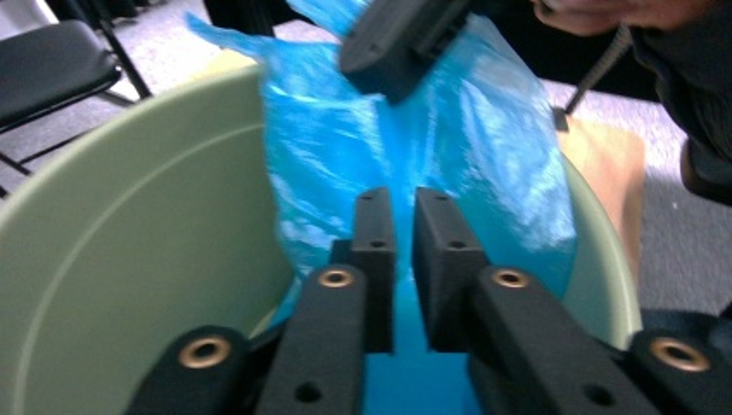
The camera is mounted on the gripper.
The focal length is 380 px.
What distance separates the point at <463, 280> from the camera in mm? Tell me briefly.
76 mm from the camera.
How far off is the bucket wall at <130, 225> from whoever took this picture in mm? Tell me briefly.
About 180 mm.
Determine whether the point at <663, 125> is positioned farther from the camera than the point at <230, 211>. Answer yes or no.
Yes.
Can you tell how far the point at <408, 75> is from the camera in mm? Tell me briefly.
Estimated at 148 mm.
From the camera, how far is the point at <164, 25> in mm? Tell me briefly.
1964 mm.
